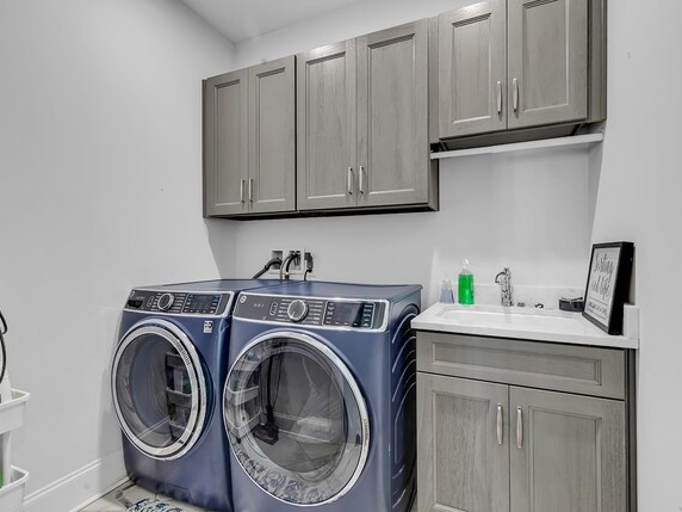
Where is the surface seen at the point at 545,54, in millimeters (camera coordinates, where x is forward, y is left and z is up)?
(1519, -888, 875)

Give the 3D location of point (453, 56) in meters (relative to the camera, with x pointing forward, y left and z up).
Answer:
(1.69, -0.54, 0.96)

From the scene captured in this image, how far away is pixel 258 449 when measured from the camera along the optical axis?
5.06 feet

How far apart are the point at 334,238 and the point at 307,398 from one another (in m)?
1.13

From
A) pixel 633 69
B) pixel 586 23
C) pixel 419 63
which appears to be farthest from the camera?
pixel 419 63

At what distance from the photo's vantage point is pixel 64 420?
1.65m

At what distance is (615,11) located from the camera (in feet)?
4.42

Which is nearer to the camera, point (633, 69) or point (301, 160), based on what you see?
point (633, 69)

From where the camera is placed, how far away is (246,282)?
91.1 inches

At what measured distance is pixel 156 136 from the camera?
209 centimetres

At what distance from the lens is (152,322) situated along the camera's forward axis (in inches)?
68.3

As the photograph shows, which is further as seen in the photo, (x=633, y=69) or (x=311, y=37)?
(x=311, y=37)

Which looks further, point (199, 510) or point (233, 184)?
point (233, 184)

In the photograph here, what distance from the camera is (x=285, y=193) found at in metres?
2.12

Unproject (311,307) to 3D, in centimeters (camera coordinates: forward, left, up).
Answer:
(150, 12, -22)

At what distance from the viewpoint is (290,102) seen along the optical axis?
6.89 feet

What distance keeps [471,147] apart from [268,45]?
1.66 m

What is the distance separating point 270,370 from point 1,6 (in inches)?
73.0

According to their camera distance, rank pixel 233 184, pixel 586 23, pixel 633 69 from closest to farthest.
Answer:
pixel 633 69
pixel 586 23
pixel 233 184

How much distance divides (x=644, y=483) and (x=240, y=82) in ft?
8.77

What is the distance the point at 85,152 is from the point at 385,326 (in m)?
1.66

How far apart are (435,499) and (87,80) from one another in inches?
97.8

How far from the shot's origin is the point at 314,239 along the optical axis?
2.43m
